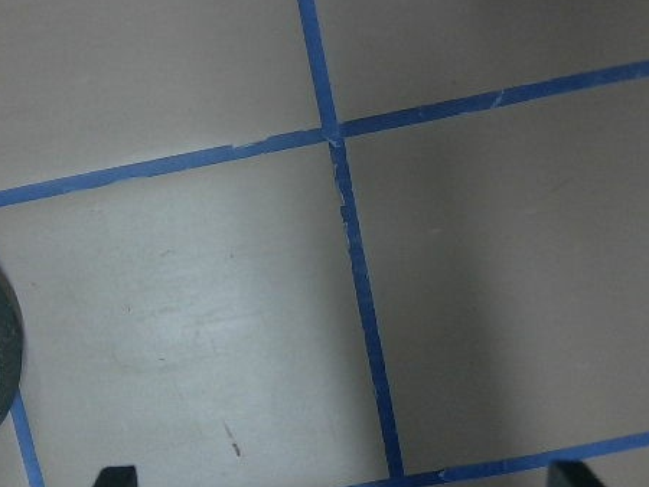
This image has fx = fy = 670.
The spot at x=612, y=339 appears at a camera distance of 17.5 in.
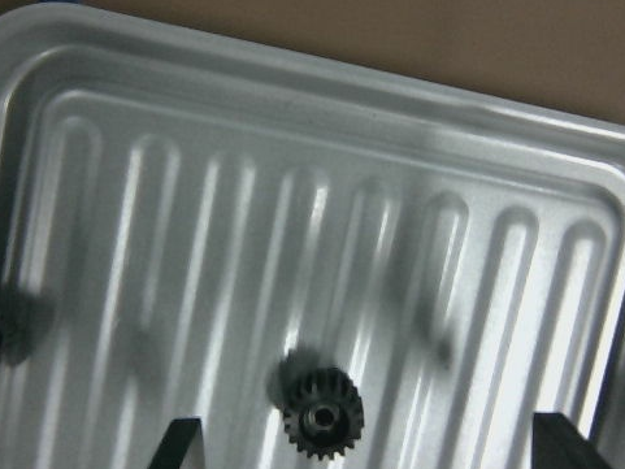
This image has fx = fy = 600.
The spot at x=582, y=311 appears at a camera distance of 6.9 in.
